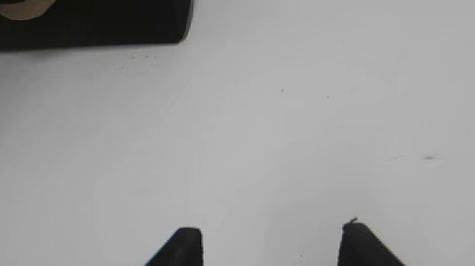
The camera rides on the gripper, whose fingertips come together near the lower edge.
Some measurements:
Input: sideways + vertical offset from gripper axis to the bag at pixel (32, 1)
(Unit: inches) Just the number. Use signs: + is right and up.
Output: [-7.9, 1.4]
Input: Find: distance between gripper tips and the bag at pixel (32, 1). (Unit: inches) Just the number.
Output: 15.2
